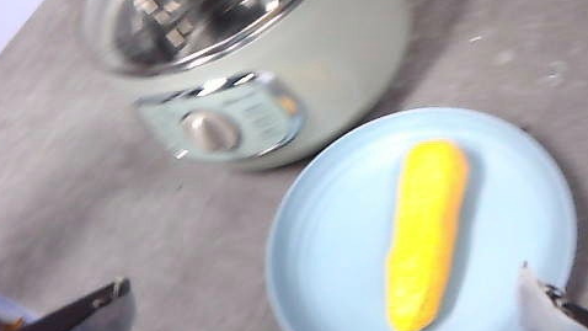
From the camera's perspective, is 'to the left of the lid' a wrong description of where the corn is?
yes

Does dragging the lid leftward take it away from the middle of the image?
yes

Which way should the gripper move sideways to bump into the corn, right or left, from the camera's view?
right

